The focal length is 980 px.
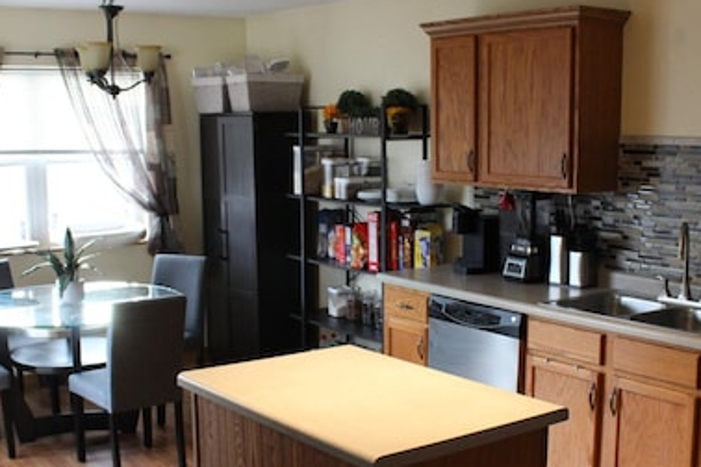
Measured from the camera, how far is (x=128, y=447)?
204 inches

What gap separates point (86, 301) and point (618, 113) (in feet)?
9.45

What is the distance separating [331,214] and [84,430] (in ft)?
6.69

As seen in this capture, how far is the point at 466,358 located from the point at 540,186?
0.87 m

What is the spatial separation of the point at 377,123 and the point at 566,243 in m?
1.45

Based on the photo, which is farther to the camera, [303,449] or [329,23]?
[329,23]

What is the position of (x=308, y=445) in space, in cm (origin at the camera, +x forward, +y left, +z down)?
(252, 11, 55)

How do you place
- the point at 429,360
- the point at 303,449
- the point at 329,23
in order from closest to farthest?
the point at 303,449 → the point at 429,360 → the point at 329,23

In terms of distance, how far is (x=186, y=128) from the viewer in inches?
272

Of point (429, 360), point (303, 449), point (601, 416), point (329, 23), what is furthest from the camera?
point (329, 23)

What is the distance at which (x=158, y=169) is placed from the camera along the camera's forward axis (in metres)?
6.68

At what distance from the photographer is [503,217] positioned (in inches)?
197

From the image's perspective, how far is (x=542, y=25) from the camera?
4.36m

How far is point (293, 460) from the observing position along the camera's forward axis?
8.59ft

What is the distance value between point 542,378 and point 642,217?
87 cm

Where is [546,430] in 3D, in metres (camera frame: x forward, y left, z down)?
(2.68, -0.54, 0.54)

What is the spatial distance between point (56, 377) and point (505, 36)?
310 cm

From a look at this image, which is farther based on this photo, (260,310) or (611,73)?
(260,310)

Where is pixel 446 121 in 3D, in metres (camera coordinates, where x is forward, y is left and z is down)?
(4.93, -0.48, -0.56)

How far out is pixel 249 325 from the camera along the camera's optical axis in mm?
6457

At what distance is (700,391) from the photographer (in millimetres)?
3601

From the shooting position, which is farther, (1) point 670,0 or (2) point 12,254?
(2) point 12,254

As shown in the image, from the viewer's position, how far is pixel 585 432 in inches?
160
